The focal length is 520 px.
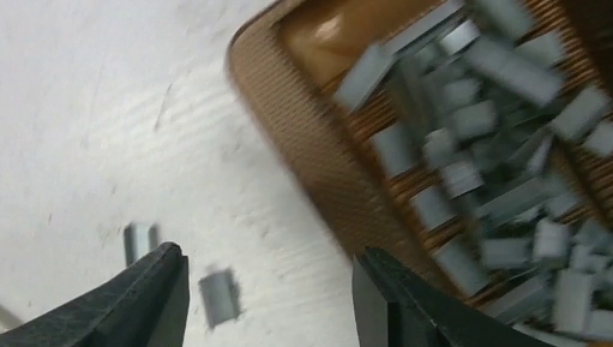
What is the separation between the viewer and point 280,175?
0.751 feet

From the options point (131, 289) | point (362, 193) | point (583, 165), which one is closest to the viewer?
point (131, 289)

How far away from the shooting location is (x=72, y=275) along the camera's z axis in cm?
24.5

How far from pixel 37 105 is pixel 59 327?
0.594 feet

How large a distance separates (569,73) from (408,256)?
0.094m

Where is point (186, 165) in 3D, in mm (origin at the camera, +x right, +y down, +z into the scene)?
(-54, -4, 232)

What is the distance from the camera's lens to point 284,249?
0.769 ft

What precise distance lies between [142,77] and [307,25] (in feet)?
0.254

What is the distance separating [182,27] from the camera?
22.2 centimetres

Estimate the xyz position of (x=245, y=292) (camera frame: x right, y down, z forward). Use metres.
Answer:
(-0.028, 0.055, 0.239)

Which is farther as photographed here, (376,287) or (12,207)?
(12,207)

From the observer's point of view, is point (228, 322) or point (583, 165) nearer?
point (583, 165)

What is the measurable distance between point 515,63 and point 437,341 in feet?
0.489

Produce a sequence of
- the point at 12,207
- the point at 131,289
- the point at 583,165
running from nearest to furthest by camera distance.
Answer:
the point at 131,289 → the point at 583,165 → the point at 12,207

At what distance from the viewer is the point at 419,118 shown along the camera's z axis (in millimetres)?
208

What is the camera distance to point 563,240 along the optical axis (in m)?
0.213

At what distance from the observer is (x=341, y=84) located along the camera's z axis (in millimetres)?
210

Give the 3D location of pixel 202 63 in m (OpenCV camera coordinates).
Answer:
(-0.045, -0.047, 0.224)

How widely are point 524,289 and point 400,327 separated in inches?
5.40

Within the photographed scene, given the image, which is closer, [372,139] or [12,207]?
[372,139]

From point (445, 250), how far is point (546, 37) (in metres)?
0.091

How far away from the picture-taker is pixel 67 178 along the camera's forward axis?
23.7cm

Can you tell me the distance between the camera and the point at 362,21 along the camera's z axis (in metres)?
0.209
